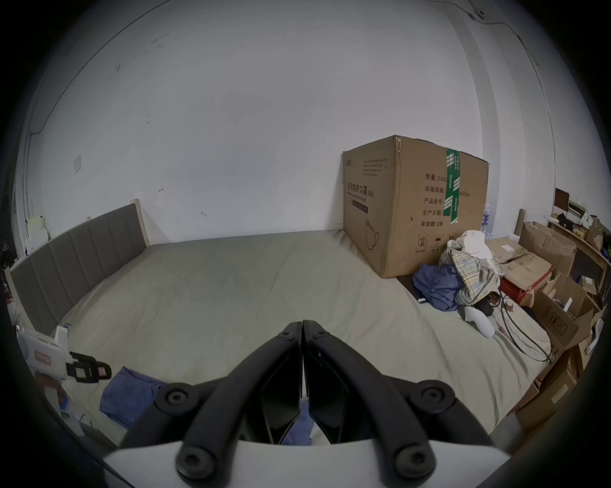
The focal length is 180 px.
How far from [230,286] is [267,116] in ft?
3.135

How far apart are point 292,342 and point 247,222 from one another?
1.130 meters

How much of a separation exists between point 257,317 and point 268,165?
0.872 metres

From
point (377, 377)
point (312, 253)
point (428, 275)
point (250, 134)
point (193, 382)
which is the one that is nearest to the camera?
point (377, 377)

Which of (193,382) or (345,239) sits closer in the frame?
(193,382)

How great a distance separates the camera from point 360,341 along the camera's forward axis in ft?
1.253

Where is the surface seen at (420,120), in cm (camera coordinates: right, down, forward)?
(82.0, -88.7, 91.9)

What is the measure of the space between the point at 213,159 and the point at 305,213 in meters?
0.693

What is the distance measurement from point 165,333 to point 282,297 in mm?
386

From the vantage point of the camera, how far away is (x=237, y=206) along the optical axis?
1089 mm

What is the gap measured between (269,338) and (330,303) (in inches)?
8.21

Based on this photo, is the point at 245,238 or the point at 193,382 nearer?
the point at 193,382

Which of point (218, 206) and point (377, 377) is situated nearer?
point (377, 377)

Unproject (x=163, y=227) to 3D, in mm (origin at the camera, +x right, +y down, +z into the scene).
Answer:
(-1061, -129, 1076)

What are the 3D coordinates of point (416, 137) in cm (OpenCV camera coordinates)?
(78.2, -75.9, 97.2)

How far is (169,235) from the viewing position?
1104mm

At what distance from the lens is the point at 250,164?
99.7 centimetres

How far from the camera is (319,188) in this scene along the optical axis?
3.573 feet

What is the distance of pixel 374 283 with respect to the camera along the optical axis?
0.600 m

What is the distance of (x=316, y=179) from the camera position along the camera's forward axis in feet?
3.497

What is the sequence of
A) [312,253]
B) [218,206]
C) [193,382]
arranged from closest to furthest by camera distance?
[193,382]
[312,253]
[218,206]

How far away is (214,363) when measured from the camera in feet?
1.053

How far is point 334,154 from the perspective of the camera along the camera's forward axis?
3.323 ft
